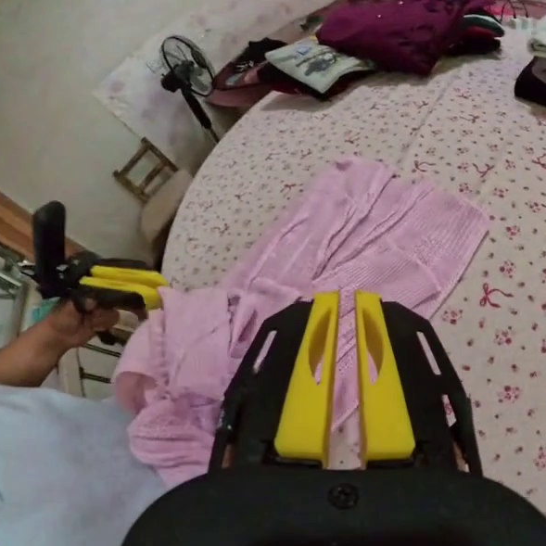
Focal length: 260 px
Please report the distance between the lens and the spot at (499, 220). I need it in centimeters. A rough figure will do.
22 cm
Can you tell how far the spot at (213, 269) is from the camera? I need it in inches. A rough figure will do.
18 in
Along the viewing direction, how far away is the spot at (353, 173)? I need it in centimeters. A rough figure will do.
37 cm
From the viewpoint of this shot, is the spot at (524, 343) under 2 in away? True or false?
False
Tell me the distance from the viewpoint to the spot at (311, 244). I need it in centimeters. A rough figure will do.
35 cm
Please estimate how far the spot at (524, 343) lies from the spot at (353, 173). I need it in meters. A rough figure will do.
0.32 m
